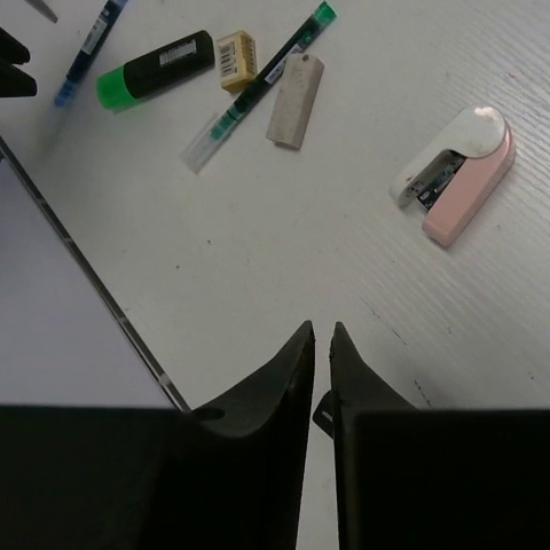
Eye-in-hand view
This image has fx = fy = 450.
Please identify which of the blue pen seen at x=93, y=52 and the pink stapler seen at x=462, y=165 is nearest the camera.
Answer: The nearer one is the pink stapler.
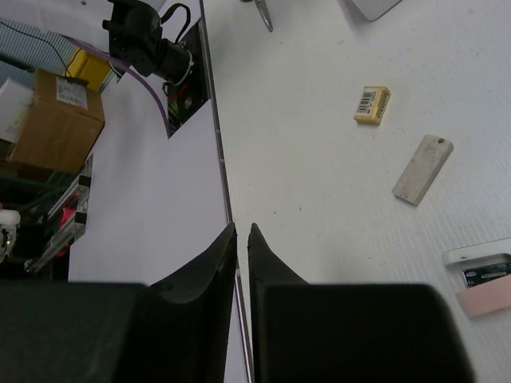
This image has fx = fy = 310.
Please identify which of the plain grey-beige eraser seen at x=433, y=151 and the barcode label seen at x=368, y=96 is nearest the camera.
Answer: The nearer one is the plain grey-beige eraser.
